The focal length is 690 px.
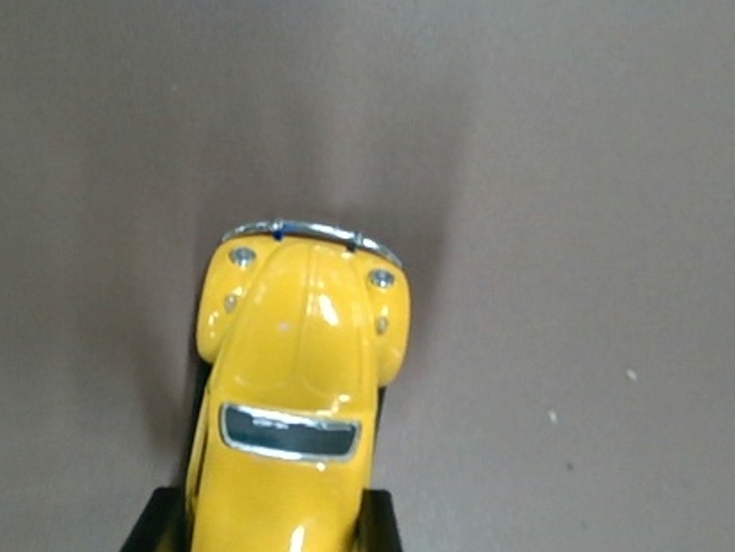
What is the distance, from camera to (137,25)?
0.477 ft

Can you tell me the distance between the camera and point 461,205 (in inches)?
6.36

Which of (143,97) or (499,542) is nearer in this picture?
(143,97)

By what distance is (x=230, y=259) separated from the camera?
0.480 ft

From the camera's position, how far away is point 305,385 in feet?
0.457

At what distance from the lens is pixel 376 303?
0.485 feet

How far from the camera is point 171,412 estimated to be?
0.532 feet

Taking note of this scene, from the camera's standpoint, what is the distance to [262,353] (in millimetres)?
140

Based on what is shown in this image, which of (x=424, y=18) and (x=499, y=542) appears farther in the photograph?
(x=499, y=542)

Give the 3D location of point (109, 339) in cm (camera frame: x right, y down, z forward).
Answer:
(-6.0, 1.5, 15.7)

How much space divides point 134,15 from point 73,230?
0.161 feet

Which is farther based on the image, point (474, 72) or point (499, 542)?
point (499, 542)

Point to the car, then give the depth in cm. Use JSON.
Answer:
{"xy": [296, 417], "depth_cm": 13.9}

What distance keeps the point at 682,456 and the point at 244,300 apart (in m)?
0.120

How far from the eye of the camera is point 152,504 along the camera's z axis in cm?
14.5

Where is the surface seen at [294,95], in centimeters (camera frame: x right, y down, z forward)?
(-1.6, -4.0, 15.2)

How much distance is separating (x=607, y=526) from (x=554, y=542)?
0.57 inches
